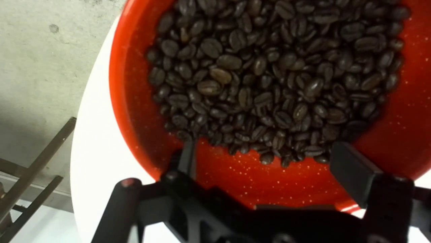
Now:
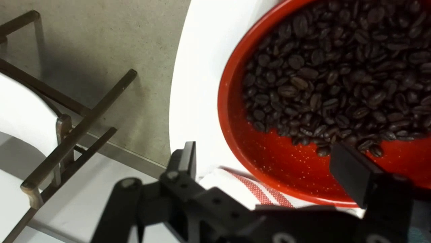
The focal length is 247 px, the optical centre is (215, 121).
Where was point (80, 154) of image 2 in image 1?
[20, 213]
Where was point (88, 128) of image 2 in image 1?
[24, 188]
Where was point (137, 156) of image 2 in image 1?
hidden
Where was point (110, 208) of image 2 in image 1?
on the gripper
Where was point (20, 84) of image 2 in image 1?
out of view
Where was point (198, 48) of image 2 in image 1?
[88, 176]
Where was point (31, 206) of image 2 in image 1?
out of view
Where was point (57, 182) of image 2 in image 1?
out of view
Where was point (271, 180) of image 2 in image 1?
out of view
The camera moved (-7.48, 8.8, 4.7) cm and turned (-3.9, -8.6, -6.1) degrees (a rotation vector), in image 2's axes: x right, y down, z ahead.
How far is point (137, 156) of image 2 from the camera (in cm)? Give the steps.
In image 1: hidden, so can't triangulate
Depth ≈ 157.4 cm
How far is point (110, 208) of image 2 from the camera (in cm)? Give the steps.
In image 1: it moves with the camera, so can't triangulate
Depth ≈ 9.4 cm
